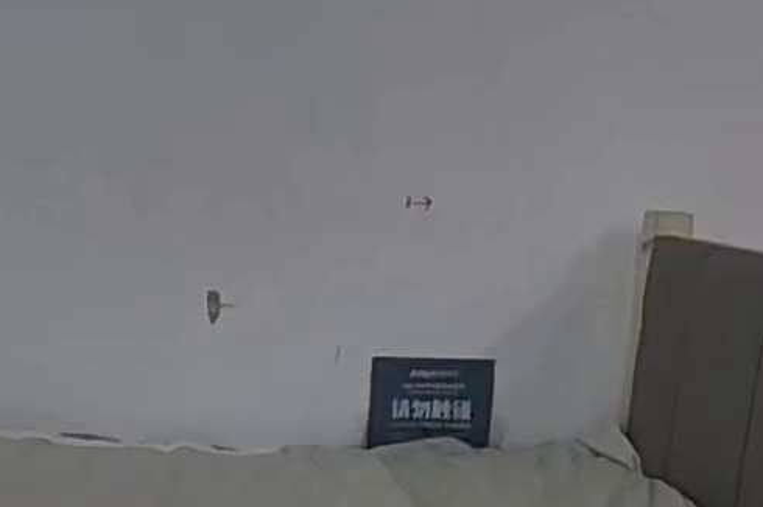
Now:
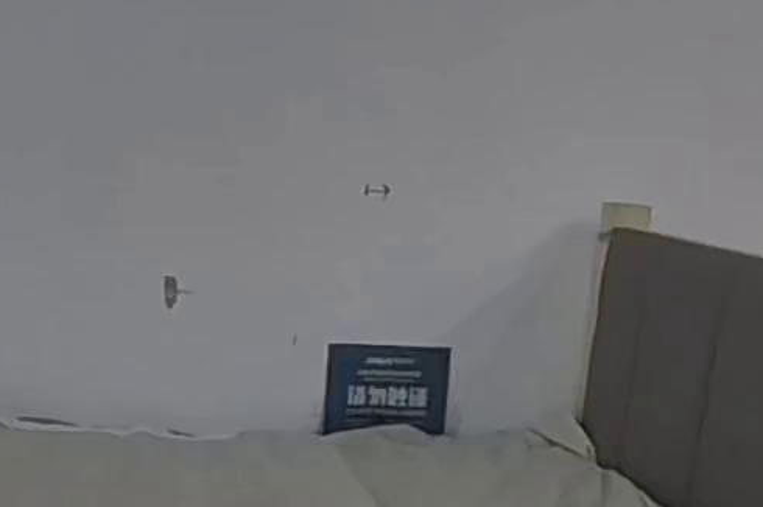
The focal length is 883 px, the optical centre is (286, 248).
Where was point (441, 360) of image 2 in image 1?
[485, 371]
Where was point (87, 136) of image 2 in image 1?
[127, 152]
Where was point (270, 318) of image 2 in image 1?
[310, 332]
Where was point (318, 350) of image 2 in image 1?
[361, 364]
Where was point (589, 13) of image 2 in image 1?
[626, 21]
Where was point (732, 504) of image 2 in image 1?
out of view
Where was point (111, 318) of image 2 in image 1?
[153, 333]
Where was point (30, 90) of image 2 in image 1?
[69, 107]
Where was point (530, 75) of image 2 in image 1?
[568, 85]
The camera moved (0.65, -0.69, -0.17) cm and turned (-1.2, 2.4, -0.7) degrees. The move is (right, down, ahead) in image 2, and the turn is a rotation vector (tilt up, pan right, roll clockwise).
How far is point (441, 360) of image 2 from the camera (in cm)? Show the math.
Match in image 1: (485, 371)
Lens distortion: small
With the camera's turn undone = (485, 371) rotated by (1.2, -2.4, 0.7) degrees = (445, 353)
Disparity in y = 353 − 360 = -7 px, too small to triangulate
Estimated depth ≈ 124.3 cm
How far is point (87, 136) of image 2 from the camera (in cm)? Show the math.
Match in image 1: (127, 152)
Lens distortion: small
With the camera's turn undone = (127, 152) rotated by (1.2, -2.4, 0.7) degrees = (89, 130)
Disparity in y = 130 − 136 = -6 px, too small to triangulate
Estimated depth ≈ 115.8 cm
